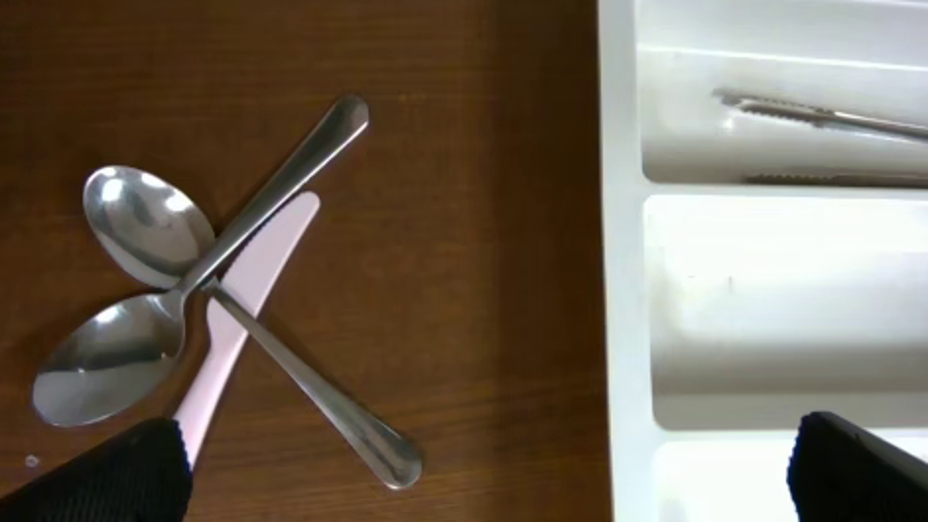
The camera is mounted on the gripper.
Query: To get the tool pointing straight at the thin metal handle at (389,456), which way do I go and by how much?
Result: left 1.8 inches and down 5.7 inches
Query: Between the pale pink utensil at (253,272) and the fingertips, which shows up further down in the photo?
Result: the fingertips
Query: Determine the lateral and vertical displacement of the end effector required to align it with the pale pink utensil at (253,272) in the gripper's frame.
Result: left 4.3 inches and down 3.0 inches
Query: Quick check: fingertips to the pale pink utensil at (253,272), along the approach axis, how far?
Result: approx. 7.1 inches
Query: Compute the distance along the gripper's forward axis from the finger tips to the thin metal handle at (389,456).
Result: approx. 5.4 inches
